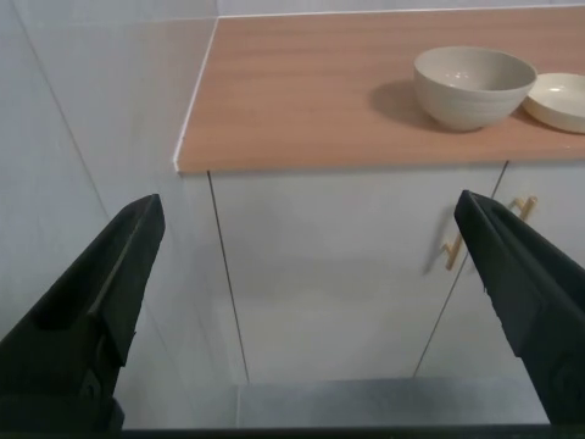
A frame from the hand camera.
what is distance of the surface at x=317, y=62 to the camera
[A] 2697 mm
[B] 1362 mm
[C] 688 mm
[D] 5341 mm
C
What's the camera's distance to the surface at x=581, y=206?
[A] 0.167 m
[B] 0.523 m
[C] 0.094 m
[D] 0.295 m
B
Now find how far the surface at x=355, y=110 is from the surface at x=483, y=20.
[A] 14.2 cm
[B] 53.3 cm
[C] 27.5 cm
B
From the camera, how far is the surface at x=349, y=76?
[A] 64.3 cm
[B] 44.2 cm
A
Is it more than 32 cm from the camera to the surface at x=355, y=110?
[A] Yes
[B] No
A
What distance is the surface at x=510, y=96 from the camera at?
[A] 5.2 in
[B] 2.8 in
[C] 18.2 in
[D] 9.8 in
C
